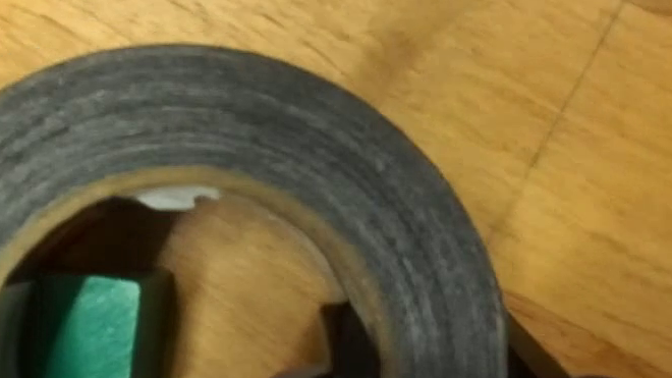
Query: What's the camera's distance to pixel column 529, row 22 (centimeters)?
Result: Somewhere near 19.2 cm.
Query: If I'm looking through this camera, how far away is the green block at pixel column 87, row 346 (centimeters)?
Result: Approximately 16.2 cm.
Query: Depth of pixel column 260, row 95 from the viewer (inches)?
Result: Approximately 5.8 in.
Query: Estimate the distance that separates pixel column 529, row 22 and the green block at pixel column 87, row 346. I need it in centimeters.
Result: It comes to 13.1 cm.
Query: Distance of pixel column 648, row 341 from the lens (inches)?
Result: Roughly 7.5 in.
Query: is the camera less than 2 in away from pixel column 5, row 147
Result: Nope.
